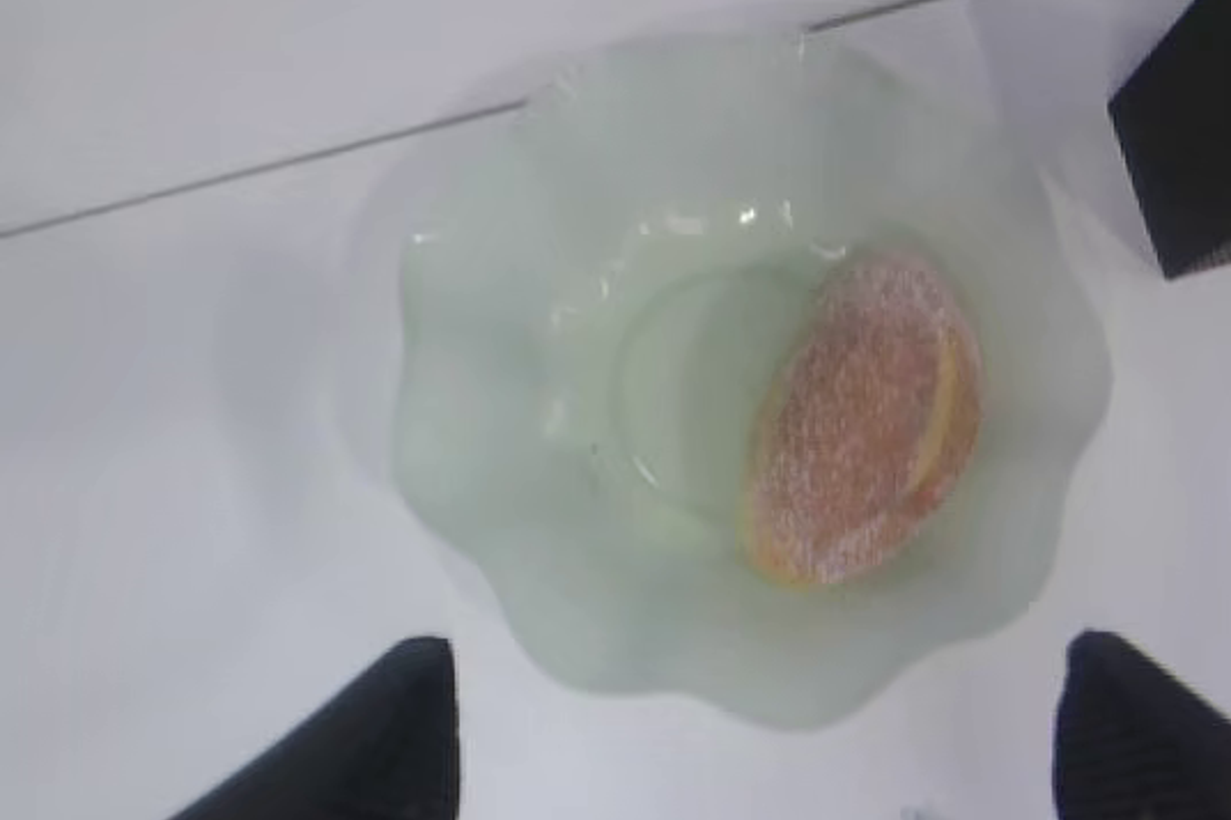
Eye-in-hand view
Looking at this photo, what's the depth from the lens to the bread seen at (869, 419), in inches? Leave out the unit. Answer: 13.1
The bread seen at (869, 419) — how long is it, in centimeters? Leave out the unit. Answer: 11.2
